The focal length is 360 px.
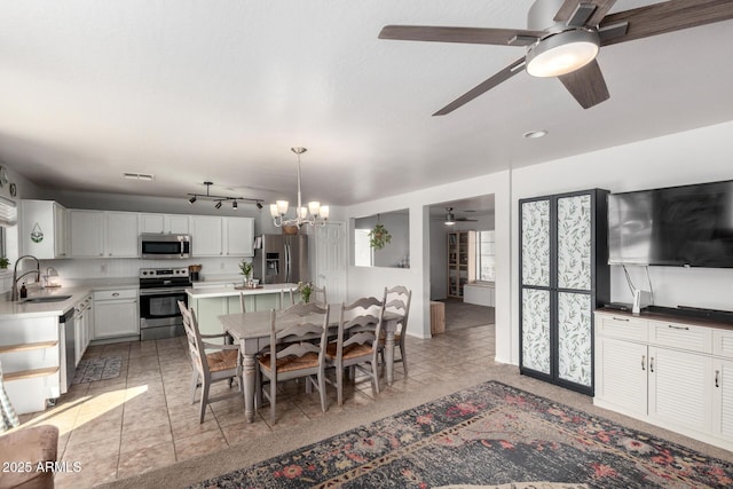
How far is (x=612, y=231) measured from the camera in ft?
11.0

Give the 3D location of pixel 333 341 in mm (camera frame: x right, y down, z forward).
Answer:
(-333, 993, 3668)

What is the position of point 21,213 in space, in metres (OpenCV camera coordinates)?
(-4.33, -0.39, 4.51)

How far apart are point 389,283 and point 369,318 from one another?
10.3 feet

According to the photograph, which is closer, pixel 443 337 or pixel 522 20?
pixel 522 20

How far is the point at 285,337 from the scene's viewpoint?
10.1ft

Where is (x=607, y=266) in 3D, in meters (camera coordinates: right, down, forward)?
(2.41, 0.22, 3.59)

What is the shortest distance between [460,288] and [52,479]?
31.8ft

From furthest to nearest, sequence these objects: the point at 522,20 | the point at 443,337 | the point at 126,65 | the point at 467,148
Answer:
the point at 443,337, the point at 467,148, the point at 126,65, the point at 522,20

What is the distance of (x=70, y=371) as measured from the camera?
374 centimetres

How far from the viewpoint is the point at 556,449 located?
8.56 ft

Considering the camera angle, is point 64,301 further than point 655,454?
Yes

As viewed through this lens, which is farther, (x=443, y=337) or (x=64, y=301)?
(x=443, y=337)

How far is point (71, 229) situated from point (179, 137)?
4.00m

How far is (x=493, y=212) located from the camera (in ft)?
29.3

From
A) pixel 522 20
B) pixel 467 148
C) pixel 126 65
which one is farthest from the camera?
pixel 467 148

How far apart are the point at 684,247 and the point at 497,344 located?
234cm

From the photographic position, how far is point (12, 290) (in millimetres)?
4086

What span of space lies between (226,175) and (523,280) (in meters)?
3.92

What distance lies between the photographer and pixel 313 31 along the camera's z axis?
64.7 inches

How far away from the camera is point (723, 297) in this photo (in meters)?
2.94

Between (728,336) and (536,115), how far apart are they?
2087mm

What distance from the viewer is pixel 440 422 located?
9.95ft
